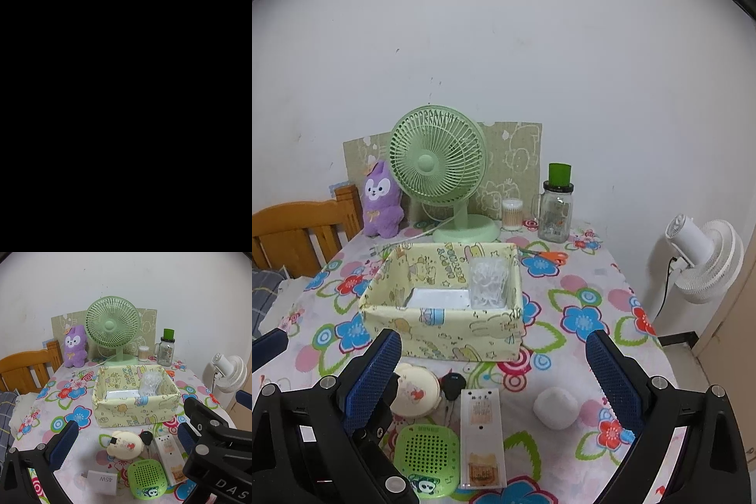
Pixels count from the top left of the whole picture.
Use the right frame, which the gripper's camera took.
depth reading for the point at <343, 205> - 0.623 m
range to the counter near <573, 279> - 0.448 m
nearer the camera, the point at <389, 121> or the yellow box near <441, 330> - the yellow box near <441, 330>
the point at <605, 445> camera depth - 0.182 m
the point at <653, 364> depth from viewpoint - 0.271 m
more distant of the point at <524, 291> / the point at <479, 316> - the point at <524, 291>
